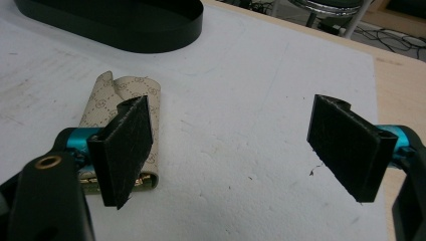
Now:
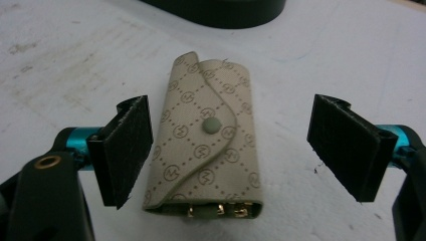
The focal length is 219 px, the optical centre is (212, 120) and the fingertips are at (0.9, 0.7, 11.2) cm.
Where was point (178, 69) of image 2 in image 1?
[97, 85]
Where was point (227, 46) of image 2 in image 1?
[149, 67]
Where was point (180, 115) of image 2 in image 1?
[93, 117]
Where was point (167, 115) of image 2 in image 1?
[83, 118]
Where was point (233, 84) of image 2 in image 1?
[141, 93]
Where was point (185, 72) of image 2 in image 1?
[101, 86]
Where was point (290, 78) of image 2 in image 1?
[198, 87]
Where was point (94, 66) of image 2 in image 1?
[29, 89]
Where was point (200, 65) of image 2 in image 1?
[115, 81]
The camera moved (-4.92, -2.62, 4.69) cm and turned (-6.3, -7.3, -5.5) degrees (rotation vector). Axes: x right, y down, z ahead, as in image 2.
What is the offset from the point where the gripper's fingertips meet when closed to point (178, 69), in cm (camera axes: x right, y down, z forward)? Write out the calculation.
In image 1: (97, 85)
Lens distortion: small
Without the rotation = (97, 85) rotated by (6.3, 7.3, 5.5) degrees = (133, 53)
Shift in x = 133 - 178 = -45 px
Pixels from centre = 133 - 212 = -79 px
Depth = (focal length × move right - pixels from centre × move ahead) / shift = (219 × (-4.92) - (-79) × 4.69) / (-45) = (-1077.48 - (-370.51)) / (-45) = -706.97 / (-45) = 15.7 cm
Right of the camera = (x - centre x) × depth / focal length = (178 - 212) × 15.7 / 219 = -2.4 cm
Down from the camera = (y - centre y) × depth / focal length = (69 - 120) × 15.7 / 219 = -3.7 cm
Offset = (right, down, depth) - fingertips = (-2.4, -3.7, 15.7) - (0.9, 0.7, 11.2) = (-3.3, -4.4, 4.5) cm
Between the fingers? no
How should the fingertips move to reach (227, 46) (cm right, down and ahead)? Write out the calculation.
In image 1: (149, 67)
Lens distortion: small
Without the rotation = (149, 67) rotated by (6.3, 7.3, 5.5) degrees = (183, 38)
Shift in x = 183 - 227 = -44 px
Pixels from centre = 183 - 212 = -29 px
Depth = (focal length × move right - pixels from centre × move ahead) / shift = (219 × (-4.92) - (-29) × 4.69) / (-44) = (-1077.48 - (-136.01)) / (-44) = -941.47 / (-44) = 21.4 cm
Right of the camera = (x - centre x) × depth / focal length = (227 - 212) × 21.4 / 219 = 1.5 cm
Down from the camera = (y - centre y) × depth / focal length = (46 - 120) × 21.4 / 219 = -7.2 cm
Offset = (right, down, depth) - fingertips = (1.5, -7.2, 21.4) - (0.9, 0.7, 11.2) = (0.6, -7.9, 10.2) cm
Between the fingers? no
